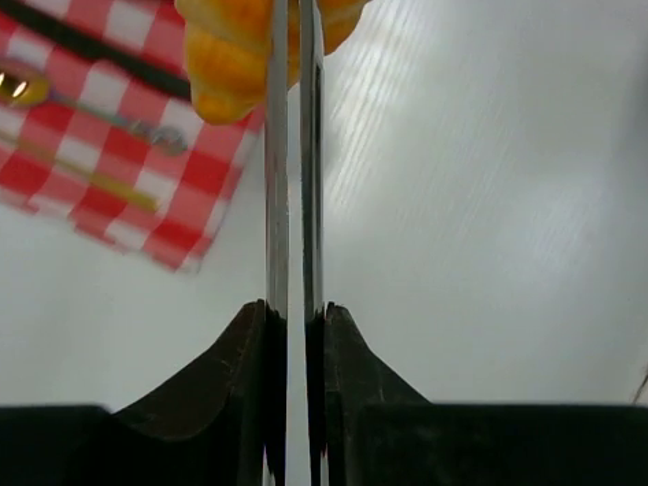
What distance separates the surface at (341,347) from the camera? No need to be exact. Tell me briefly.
108 mm from the camera.
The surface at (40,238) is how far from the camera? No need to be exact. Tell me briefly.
Estimated at 411 mm.
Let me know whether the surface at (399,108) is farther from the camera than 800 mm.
Nope.
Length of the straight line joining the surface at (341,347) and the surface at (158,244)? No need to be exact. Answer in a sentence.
I get 331 mm.
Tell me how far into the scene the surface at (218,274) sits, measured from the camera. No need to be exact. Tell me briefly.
Close to 413 mm.
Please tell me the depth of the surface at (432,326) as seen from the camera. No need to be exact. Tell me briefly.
Close to 415 mm.
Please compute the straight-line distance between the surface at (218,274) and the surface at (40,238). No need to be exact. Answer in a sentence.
It comes to 140 mm.
